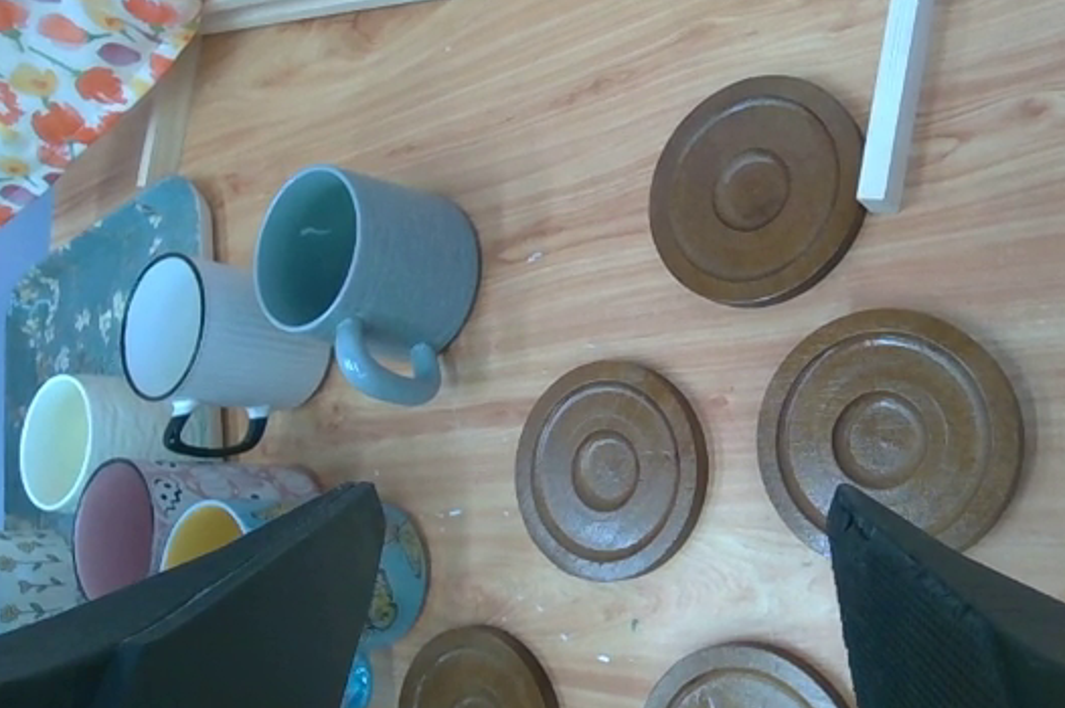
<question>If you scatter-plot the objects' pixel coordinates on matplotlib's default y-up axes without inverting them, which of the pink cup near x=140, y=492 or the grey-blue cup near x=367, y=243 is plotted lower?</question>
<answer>the grey-blue cup</answer>
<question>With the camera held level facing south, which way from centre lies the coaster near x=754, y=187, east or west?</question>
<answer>west</answer>
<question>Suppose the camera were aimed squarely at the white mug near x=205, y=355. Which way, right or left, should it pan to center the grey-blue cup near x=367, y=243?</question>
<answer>right</answer>
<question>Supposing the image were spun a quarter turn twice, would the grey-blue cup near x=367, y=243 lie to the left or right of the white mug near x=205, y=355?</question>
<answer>left</answer>
